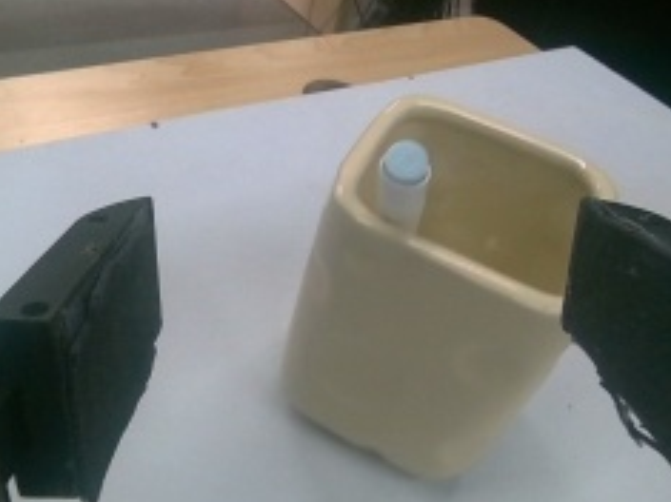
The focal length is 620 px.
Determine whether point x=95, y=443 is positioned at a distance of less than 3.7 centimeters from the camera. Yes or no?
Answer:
No.
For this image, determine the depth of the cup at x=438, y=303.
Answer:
17.4 centimeters.
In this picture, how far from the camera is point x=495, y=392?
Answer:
18.8 centimeters.
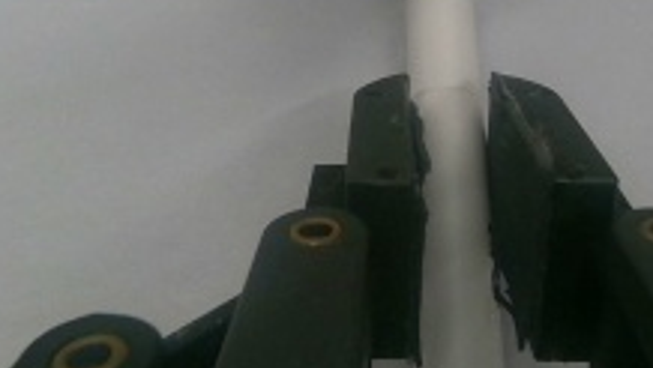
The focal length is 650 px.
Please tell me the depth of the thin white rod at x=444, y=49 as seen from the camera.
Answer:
10.1 centimeters.
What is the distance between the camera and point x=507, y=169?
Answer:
8.6 centimeters.
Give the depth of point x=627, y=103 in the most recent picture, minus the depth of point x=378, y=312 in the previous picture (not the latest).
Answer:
-7.0 centimeters.
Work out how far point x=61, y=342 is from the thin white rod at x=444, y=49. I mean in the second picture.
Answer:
6.7 centimeters.
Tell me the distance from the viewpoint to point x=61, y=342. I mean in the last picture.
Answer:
6.5 centimeters.
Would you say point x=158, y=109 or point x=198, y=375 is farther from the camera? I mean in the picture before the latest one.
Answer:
Point x=158, y=109.
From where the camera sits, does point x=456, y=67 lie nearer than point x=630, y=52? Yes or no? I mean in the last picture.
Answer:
Yes.
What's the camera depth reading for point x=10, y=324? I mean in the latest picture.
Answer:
10.6 centimeters.
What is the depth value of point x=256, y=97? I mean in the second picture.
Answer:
12.0 centimeters.
